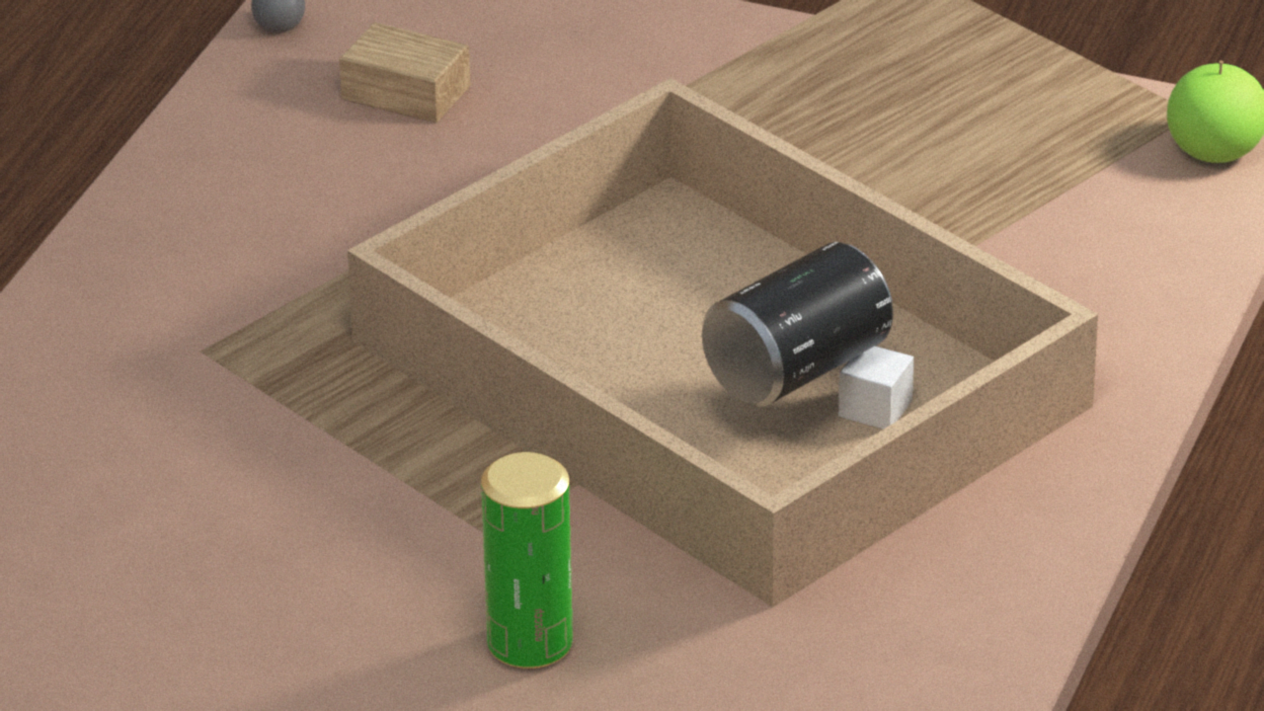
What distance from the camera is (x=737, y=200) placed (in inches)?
134.58

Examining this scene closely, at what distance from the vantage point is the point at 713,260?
3.38 meters

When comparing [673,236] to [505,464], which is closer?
[505,464]

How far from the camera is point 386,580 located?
3.10 meters

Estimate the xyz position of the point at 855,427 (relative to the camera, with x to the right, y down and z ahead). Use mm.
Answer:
(147, 47, 3224)

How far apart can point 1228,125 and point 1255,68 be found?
148.6cm

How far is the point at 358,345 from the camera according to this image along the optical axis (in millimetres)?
3309

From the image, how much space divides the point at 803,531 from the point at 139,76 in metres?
1.98

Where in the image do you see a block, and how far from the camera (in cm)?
(405, 72), 351.5 cm

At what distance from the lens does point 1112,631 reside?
13.741 feet

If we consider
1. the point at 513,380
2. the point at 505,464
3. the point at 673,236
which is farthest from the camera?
the point at 673,236

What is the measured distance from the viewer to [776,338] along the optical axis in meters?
3.13

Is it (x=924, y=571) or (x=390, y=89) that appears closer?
(x=924, y=571)

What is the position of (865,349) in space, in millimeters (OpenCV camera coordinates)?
(152, -4, 3201)

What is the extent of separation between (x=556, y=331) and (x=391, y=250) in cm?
12.7

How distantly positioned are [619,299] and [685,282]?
49 mm

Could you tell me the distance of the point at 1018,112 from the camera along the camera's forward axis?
139.04 inches

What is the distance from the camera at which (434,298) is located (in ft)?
10.57
